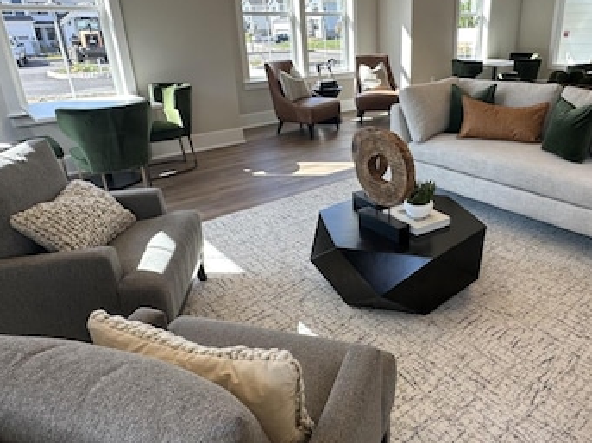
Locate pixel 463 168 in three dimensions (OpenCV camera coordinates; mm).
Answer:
(1246, -399, 3040)

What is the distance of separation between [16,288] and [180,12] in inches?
149

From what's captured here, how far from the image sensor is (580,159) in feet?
8.45

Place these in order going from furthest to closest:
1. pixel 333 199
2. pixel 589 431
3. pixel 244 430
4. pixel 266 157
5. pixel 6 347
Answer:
pixel 266 157
pixel 333 199
pixel 589 431
pixel 6 347
pixel 244 430

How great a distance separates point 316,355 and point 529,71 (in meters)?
6.49

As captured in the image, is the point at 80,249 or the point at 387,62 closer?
the point at 80,249

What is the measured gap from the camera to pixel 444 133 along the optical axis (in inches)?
136

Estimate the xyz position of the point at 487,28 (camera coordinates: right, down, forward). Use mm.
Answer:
(3459, -3481, 7199)

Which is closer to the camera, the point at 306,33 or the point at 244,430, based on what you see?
the point at 244,430

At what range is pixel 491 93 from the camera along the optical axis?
328 centimetres

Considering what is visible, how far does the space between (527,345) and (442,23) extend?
5997 millimetres

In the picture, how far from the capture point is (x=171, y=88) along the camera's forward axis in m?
4.58

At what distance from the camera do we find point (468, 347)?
6.31 feet

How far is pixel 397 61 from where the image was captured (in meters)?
6.53

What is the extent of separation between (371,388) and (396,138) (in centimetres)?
128

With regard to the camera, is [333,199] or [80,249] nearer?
[80,249]

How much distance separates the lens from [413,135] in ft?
11.1

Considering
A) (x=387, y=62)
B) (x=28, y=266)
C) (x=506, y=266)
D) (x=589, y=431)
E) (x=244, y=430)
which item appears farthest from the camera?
(x=387, y=62)

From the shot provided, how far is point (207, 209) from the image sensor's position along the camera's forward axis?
12.0 feet

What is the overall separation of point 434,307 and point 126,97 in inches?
145

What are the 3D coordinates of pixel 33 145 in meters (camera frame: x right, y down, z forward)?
(-1.18, -0.37, 2.30)

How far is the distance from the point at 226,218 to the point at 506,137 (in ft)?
7.19

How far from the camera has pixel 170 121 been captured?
462 cm
